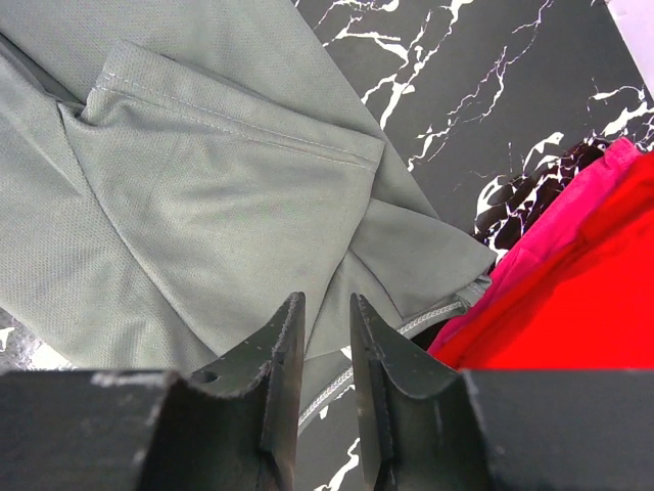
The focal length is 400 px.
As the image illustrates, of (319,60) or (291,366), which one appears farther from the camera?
(319,60)

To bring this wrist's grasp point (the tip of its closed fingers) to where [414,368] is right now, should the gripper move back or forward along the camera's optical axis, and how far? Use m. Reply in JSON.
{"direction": "back", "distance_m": 0.070}

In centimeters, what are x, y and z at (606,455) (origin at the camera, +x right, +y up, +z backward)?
(2.1, -1.5, -3.0)

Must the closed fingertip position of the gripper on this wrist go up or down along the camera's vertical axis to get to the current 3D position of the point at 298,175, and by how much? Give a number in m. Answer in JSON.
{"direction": "up", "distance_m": 0.061}

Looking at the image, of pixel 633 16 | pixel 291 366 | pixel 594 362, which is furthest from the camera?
pixel 633 16

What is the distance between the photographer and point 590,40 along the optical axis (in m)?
0.251

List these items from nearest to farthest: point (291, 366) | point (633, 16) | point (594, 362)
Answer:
point (291, 366) → point (594, 362) → point (633, 16)

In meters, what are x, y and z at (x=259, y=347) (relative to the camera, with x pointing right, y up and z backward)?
(-0.017, -0.023, -0.093)

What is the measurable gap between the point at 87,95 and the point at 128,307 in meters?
0.109

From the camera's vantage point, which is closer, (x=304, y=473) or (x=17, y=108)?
(x=17, y=108)

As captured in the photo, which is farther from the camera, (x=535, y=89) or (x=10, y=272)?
(x=535, y=89)

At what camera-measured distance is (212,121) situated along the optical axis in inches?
8.16

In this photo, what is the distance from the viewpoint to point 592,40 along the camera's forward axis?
25.2cm

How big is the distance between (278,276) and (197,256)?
4.7 cm

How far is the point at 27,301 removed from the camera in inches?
8.04

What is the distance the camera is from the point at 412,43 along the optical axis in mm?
225

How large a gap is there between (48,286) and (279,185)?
0.131 meters

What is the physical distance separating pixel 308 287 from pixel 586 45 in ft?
0.764

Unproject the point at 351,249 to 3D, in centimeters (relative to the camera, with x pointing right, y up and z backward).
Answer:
(1.2, 0.0, -24.1)

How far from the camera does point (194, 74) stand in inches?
7.89

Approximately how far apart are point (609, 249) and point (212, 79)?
229mm

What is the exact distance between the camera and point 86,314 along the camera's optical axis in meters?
0.213

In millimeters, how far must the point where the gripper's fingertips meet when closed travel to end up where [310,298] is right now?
93

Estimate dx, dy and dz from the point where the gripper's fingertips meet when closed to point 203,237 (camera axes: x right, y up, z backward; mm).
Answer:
(-68, 26, -70)

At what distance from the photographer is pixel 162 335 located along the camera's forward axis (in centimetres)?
22.5

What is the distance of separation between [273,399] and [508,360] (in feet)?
0.562

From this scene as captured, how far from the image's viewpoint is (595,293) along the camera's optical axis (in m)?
0.212
